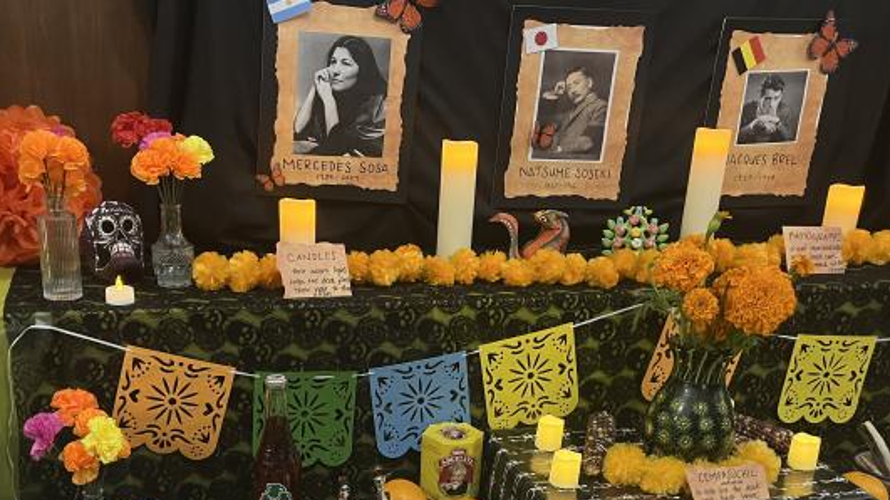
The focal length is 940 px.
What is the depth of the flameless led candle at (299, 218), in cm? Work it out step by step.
Edges: (297, 198), (297, 243)
Physical span ≈ 7.4 cm
Span in pixels = 243 − 198 = 45 px
Distance = focal length × physical span ÷ span in pixels = 940 × 7.4 ÷ 45 = 154.6 cm
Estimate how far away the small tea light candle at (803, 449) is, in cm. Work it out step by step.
Edges: (803, 432), (803, 472)
Physical span ≈ 6.9 cm
Span in pixels = 472 − 432 = 40 px
Distance = focal length × physical span ÷ span in pixels = 940 × 6.9 ÷ 40 = 162.2 cm
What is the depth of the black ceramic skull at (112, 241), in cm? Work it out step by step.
Edges: (112, 200), (112, 278)
Physical span ≈ 12.4 cm
Span in pixels = 278 − 200 = 78 px
Distance = focal length × physical span ÷ span in pixels = 940 × 12.4 ÷ 78 = 149.4 cm
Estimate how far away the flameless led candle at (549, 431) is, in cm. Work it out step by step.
Edges: (549, 414), (549, 452)
Physical span ≈ 6.4 cm
Span in pixels = 452 − 414 = 38 px
Distance = focal length × physical span ÷ span in pixels = 940 × 6.4 ÷ 38 = 158.3 cm
